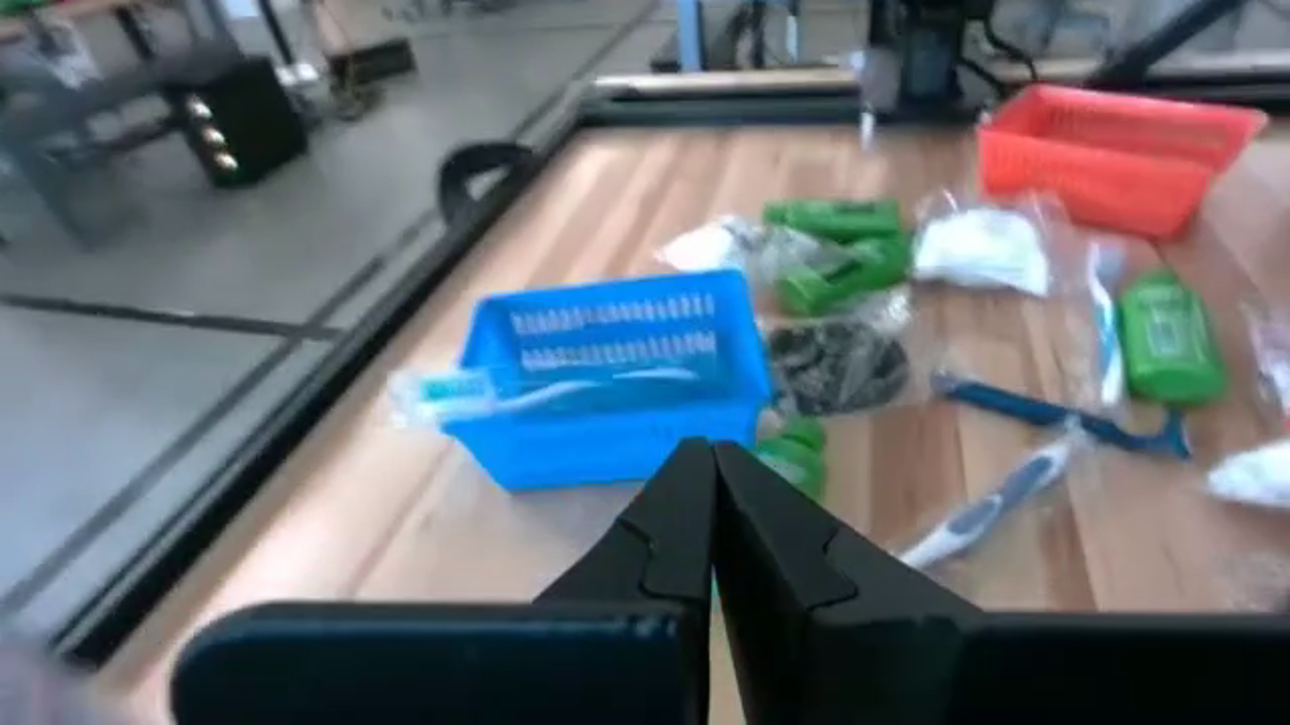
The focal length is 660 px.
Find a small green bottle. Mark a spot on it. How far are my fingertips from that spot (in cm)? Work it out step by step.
Where the fingertips would meet: at (709, 482), depth ≈ 11.0 cm
Small green bottle: at (1176, 371), depth ≈ 32.1 cm
Ahead = object depth − fingertip depth = 32.1 − 11.0 = 21.1 cm
Right of the fingertips ≈ 25.2 cm
Down from the fingertips ≈ -1.7 cm
Distance = √(ahead² + right² + down²) = √(21.1² + 25.2² + (-1.7)²) = 32.9 cm
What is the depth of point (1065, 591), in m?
0.262
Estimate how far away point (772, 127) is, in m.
0.689
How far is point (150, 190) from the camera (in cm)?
318.6
